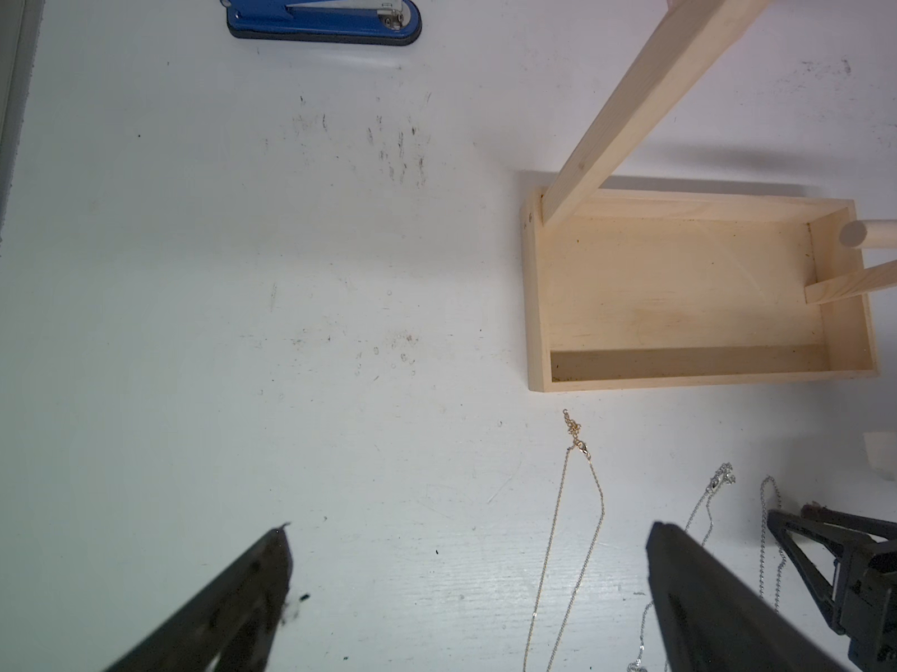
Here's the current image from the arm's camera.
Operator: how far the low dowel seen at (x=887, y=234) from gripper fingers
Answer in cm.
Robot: 26.5 cm
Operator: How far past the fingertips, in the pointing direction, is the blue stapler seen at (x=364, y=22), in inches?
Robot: 13.0 in
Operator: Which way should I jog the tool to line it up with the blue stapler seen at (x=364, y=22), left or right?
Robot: left
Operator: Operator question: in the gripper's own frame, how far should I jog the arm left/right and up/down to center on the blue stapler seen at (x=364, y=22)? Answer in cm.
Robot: left: 9.3 cm, up: 16.3 cm
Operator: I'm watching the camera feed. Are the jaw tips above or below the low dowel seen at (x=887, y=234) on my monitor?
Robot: below
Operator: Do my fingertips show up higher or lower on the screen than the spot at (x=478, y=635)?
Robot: higher
